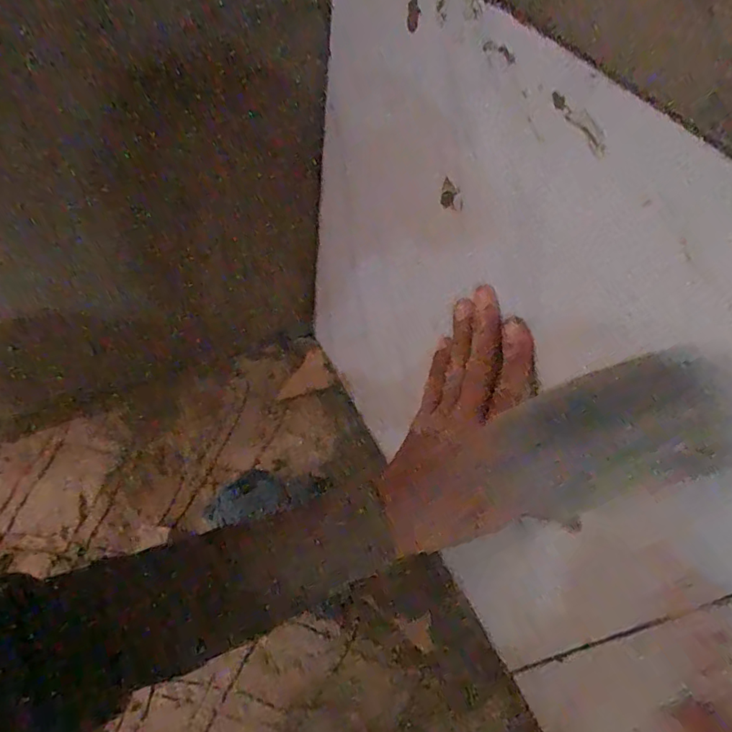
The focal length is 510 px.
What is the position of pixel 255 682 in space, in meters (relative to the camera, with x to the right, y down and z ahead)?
(-0.110, 0.316, 0.506)

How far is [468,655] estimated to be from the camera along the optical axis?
0.528 meters

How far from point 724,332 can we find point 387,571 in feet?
1.447

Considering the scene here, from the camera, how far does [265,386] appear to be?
710 mm

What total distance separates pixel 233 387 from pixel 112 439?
16.5 centimetres

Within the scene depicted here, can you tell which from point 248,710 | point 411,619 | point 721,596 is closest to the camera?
point 721,596

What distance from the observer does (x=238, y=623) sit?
530 millimetres

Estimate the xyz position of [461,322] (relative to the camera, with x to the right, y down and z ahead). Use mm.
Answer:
(71, -32, 376)

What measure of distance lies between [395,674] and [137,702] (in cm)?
24.9

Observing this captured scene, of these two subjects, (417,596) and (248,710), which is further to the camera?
(417,596)

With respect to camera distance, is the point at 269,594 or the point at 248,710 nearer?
the point at 248,710

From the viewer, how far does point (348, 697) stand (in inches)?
19.83

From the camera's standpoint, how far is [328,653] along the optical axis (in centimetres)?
52.3

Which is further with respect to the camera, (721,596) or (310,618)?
(310,618)

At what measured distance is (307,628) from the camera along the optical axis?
1.746 feet

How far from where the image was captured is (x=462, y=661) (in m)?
0.525

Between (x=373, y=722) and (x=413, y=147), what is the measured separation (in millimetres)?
560

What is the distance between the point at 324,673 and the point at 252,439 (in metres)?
0.289

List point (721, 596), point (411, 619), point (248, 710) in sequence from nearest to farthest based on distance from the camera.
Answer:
point (721, 596) < point (248, 710) < point (411, 619)

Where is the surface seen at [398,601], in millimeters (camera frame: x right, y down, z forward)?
(35, 256, 552)

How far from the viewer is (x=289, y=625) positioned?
0.534 metres

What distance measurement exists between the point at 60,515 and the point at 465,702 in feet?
1.627

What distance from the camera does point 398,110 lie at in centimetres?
44.8
